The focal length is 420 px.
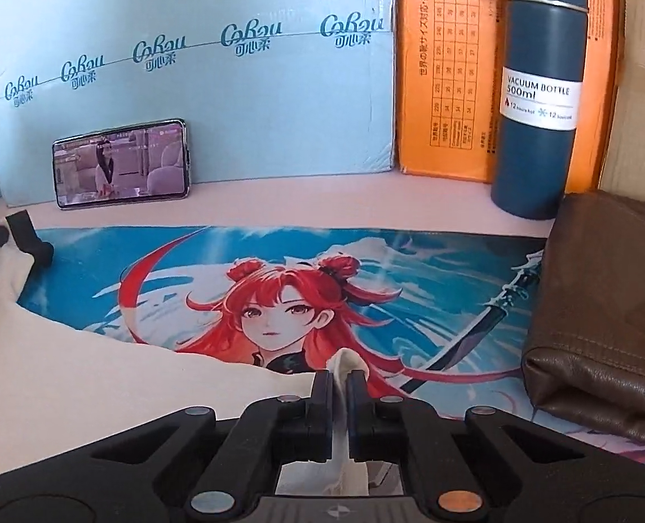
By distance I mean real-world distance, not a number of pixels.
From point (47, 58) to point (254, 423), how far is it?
0.444 metres

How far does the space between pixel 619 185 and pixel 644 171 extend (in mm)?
30

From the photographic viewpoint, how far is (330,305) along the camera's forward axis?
0.239 m

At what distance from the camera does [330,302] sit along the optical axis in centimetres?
24.1

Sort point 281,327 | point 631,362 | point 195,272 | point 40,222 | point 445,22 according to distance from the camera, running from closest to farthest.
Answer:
point 631,362, point 281,327, point 195,272, point 445,22, point 40,222

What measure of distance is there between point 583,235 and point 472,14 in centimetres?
21.9

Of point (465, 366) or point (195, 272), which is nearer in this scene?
point (465, 366)

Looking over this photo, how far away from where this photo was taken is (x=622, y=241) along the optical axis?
0.722 feet

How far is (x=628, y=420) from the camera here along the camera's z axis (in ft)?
0.460

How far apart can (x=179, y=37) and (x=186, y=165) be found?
12.5 centimetres

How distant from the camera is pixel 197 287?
0.851ft

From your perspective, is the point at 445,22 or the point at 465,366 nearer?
the point at 465,366

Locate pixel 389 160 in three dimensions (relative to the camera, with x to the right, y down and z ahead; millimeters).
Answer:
(65, -101, 406)

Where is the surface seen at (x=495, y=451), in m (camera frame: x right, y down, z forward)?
(0.031, 0.034, 0.066)

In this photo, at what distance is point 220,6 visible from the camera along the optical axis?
319mm

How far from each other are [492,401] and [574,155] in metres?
0.278

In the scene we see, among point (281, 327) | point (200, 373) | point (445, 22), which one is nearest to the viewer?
point (200, 373)

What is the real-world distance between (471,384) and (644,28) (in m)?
0.324

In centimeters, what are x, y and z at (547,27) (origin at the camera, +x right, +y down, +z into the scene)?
(16.1, -17.3, 24.1)

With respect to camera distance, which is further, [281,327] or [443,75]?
[443,75]

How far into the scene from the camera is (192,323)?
230mm

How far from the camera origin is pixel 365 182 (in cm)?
39.3

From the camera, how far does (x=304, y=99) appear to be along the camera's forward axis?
0.370 metres
